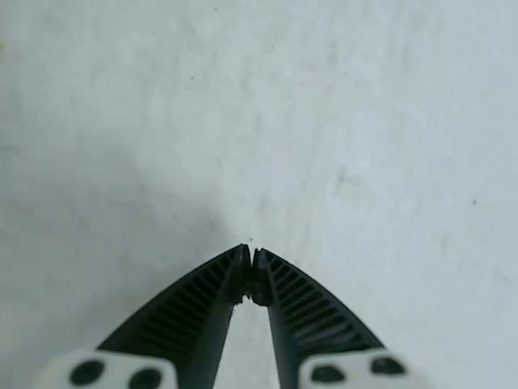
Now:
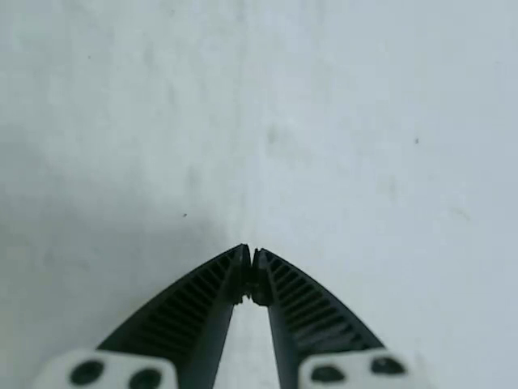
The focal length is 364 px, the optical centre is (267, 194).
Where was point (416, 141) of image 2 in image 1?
[474, 202]
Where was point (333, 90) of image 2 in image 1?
[404, 140]
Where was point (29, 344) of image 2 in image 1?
[91, 337]
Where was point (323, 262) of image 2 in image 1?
[368, 304]
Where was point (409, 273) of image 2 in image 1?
[446, 328]
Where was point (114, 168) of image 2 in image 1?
[197, 183]
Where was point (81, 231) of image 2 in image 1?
[158, 237]
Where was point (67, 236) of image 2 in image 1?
[145, 240]
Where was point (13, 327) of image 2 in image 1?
[80, 319]
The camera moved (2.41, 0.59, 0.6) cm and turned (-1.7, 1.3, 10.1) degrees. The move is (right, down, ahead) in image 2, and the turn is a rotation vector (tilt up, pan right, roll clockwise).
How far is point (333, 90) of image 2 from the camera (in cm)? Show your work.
In image 1: (404, 140)
Lens distortion: small
Without the rotation = (404, 140) rotated by (1.7, -1.3, -10.1) degrees = (383, 107)
Shift in x = 383 - 333 = 50 px
Pixels from centre = 383 - 267 = 116 px
Depth = (focal length · move right - pixels from centre · move ahead) / shift = (364 · 2.41 - 116 · 0.6) / 50 = (877.24 - 69.6) / 50 = 807.64 / 50 = 16.2 cm
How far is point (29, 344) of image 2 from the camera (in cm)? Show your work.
In image 1: (91, 337)
Lens distortion: small
Without the rotation = (91, 337) rotated by (1.7, -1.3, -10.1) degrees = (110, 355)
Shift in x = 110 - 29 = 81 px
Pixels from centre = 110 - 267 = -157 px
Depth = (focal length · move right - pixels from centre · move ahead) / shift = (364 · 2.41 - (-157) · 0.6) / 81 = (877.24 - (-94.2)) / 81 = 971.44 / 81 = 12.0 cm
